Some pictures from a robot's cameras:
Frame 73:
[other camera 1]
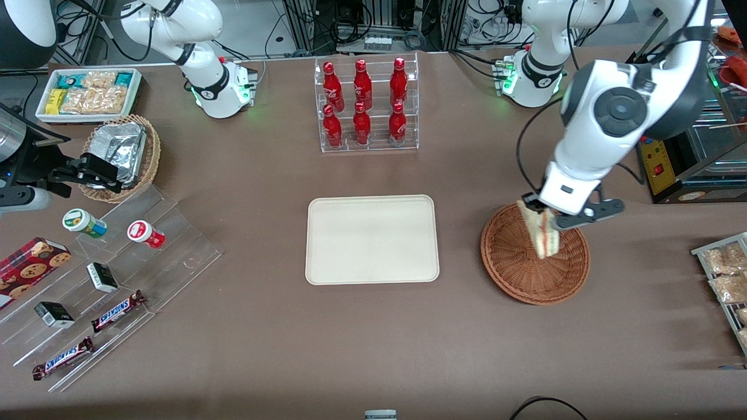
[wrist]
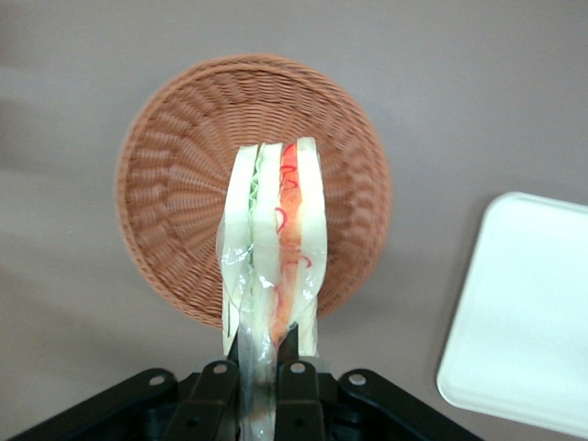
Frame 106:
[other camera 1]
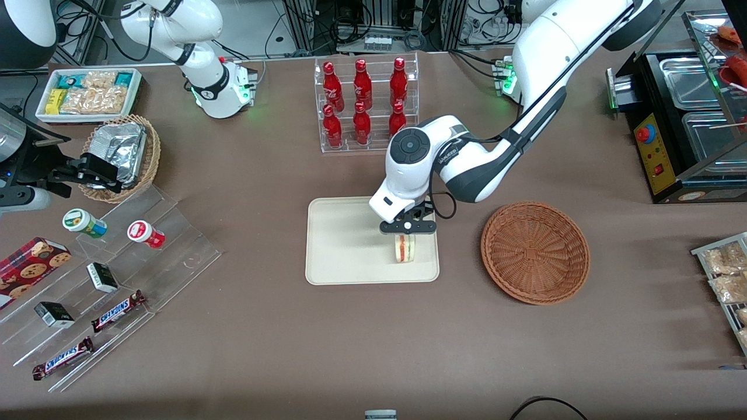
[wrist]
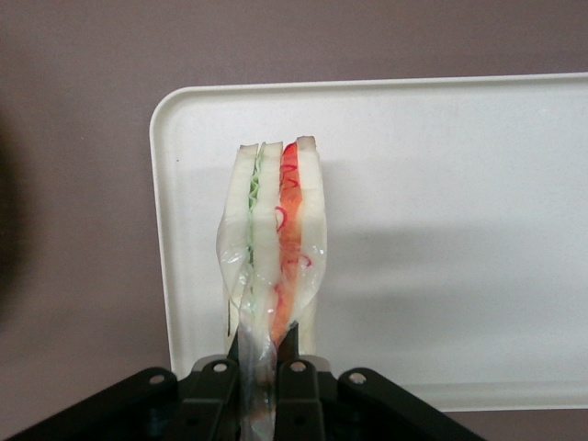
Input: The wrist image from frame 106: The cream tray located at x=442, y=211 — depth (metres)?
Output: Approximately 0.283 m.
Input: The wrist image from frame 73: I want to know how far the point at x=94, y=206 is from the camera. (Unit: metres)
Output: Approximately 0.443 m.
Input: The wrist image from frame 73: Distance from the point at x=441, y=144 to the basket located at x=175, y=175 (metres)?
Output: Approximately 0.308 m.
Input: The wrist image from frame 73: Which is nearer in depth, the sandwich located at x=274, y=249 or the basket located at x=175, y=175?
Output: The sandwich.
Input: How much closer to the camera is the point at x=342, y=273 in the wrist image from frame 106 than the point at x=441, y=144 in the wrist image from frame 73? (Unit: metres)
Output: 0.112 m.
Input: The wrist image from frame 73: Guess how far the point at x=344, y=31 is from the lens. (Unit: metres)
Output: Approximately 0.393 m.
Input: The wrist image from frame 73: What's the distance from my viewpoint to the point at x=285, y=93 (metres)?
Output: Approximately 0.379 m.
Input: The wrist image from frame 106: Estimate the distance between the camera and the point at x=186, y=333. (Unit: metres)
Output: Approximately 0.297 m.
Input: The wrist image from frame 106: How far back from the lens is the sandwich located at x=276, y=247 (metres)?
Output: Approximately 0.155 m.
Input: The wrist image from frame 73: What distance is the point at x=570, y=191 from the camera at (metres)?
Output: Approximately 0.398 m.
